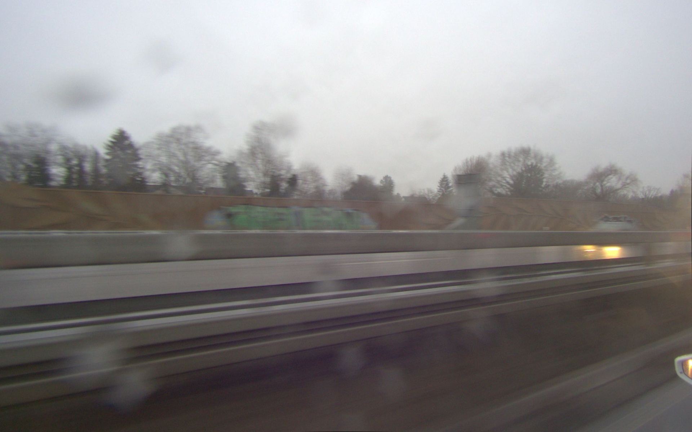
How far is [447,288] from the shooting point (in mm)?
3814

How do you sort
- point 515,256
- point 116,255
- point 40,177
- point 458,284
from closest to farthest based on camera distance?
point 116,255, point 458,284, point 515,256, point 40,177

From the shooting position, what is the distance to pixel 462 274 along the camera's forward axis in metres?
4.53

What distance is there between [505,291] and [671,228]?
5.42 metres

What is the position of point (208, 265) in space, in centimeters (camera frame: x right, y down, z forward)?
(-94, 30, 239)

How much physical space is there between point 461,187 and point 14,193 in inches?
1209

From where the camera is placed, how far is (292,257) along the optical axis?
2.68 metres

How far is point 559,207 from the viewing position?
43.3 m

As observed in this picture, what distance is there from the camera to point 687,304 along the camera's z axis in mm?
6254

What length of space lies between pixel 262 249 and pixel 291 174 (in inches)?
2271

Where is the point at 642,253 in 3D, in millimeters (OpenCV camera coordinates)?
(5215, 599, 6305)

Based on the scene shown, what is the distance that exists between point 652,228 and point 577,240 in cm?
235

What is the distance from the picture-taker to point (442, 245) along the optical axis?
139 inches

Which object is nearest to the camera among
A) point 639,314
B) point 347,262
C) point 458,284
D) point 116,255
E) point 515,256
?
point 116,255

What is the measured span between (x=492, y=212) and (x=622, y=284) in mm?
36418

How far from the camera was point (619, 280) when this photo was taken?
503 cm

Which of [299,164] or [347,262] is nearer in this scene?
[347,262]

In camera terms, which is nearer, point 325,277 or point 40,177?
point 325,277

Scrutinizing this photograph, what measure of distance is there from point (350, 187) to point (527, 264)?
67.8m

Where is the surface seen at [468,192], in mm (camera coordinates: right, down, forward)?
(9197, -1915, 27258)

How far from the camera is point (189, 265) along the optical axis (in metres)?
2.31

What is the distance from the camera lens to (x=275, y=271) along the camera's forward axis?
2.64m
